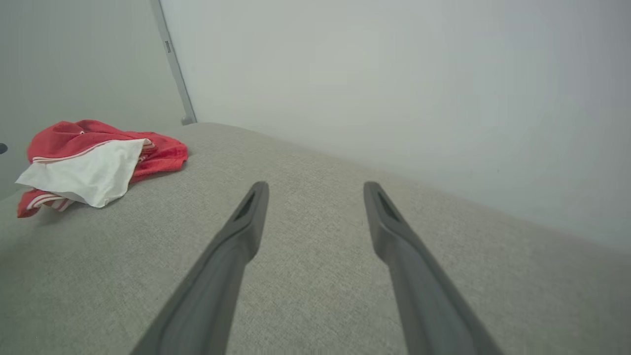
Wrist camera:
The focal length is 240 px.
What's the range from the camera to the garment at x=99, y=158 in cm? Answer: approximately 33.9cm
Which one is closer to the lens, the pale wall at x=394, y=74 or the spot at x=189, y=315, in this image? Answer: the spot at x=189, y=315
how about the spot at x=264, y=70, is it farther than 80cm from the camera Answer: no
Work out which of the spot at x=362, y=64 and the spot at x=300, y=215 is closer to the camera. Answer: the spot at x=300, y=215
